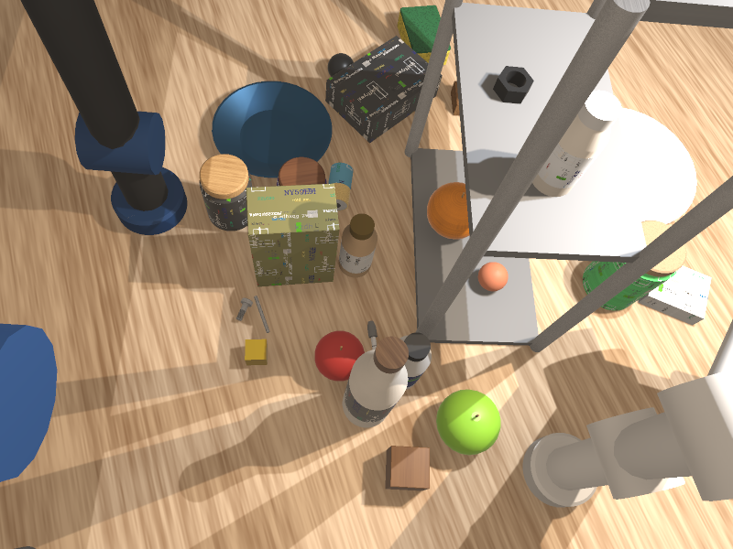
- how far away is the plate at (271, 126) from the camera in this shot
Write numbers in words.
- eighty-eight centimetres
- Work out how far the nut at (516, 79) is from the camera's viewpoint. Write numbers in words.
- fifty-nine centimetres
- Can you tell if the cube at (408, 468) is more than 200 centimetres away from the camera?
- no
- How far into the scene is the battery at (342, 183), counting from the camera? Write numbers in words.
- eighty-two centimetres
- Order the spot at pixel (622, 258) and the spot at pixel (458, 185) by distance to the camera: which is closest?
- the spot at pixel (622, 258)
